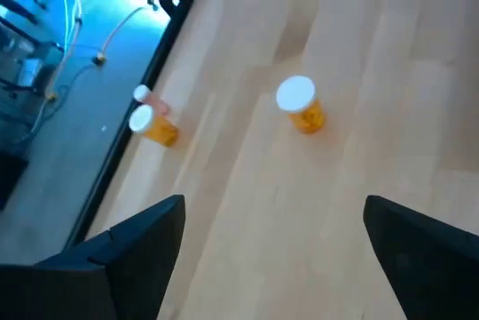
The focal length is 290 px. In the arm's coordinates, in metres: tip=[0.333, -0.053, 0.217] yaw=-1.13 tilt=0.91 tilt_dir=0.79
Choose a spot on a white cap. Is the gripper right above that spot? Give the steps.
White cap: pixel (296, 89)
Spot straight below the gripper: (346, 275)
Error right in the image ~ -0.016 m
Error up in the image ~ 0.189 m
Image right, in the arm's axes = (cos(yaw), sin(yaw)) = (cos(-1.13), sin(-1.13)) = (0.427, -0.904)
Image up, in the arm's axes = (-sin(yaw), cos(yaw)) = (0.904, 0.427)
Move = error right * image right + error up * image up = -0.016 * (0.427, -0.904) + 0.189 * (0.904, 0.427) = (0.164, 0.095) m
New position = tip + move = (0.333, -0.053) + (0.164, 0.095) = (0.497, 0.042) m
Length of the move = sqrt(0.164**2 + 0.095**2) = 0.190 m
Lined up (within 0.02 m)? 0.190 >= 0.02, so no
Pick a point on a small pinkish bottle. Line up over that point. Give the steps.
Small pinkish bottle: pixel (143, 94)
Spot straight below the gripper: (346, 275)
Error right in the image ~ -0.264 m
Error up in the image ~ 0.277 m
Image right, in the arm's axes = (cos(yaw), sin(yaw)) = (cos(-1.13), sin(-1.13)) = (0.427, -0.904)
Image up, in the arm's axes = (-sin(yaw), cos(yaw)) = (0.904, 0.427)
Move = error right * image right + error up * image up = -0.264 * (0.427, -0.904) + 0.277 * (0.904, 0.427) = (0.138, 0.357) m
New position = tip + move = (0.333, -0.053) + (0.138, 0.357) = (0.471, 0.304) m
Length of the move = sqrt(0.138**2 + 0.357**2) = 0.383 m
Lined up already (within 0.02 m)? 0.383 >= 0.02, so no
